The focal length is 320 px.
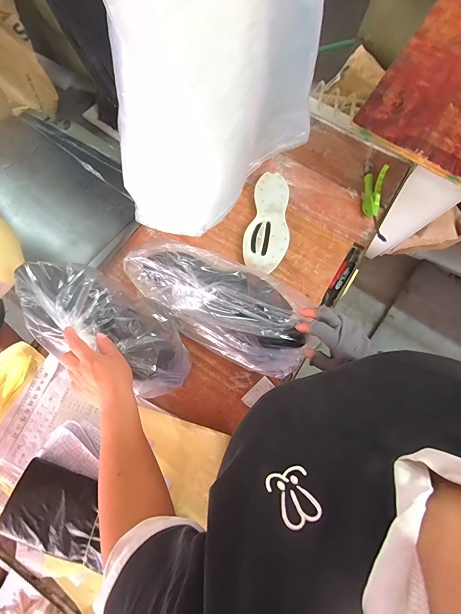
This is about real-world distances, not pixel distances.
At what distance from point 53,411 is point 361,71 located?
4.365 feet

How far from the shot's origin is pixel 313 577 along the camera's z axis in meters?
0.163

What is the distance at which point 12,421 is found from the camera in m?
0.589

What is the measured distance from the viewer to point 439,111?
0.645m

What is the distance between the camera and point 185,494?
575 mm

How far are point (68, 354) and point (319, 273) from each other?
55.9 centimetres

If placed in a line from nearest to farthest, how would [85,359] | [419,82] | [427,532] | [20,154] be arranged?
[427,532] → [85,359] → [419,82] → [20,154]

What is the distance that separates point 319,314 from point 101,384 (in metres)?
0.321

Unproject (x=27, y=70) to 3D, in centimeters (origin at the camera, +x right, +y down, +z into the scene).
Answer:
(-96.8, -112.8, 150.6)

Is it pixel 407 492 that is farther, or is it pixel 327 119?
pixel 327 119

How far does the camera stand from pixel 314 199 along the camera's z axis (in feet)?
2.697

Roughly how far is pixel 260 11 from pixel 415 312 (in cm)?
154.1

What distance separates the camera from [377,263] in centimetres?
154.9

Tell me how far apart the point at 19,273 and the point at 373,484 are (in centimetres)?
55.3

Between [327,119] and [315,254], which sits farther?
[327,119]

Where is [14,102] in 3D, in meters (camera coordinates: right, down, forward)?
(-1.095, -1.035, 1.591)

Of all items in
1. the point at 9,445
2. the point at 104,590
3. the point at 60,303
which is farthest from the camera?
the point at 9,445

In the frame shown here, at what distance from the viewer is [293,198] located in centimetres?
82.2

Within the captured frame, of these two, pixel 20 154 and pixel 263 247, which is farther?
pixel 20 154

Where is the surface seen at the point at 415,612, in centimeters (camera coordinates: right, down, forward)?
(7.7, 12.8, 13.3)

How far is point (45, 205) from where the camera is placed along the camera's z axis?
4.035 feet

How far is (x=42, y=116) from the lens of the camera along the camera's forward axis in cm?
142.5

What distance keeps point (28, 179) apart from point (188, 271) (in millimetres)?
1137
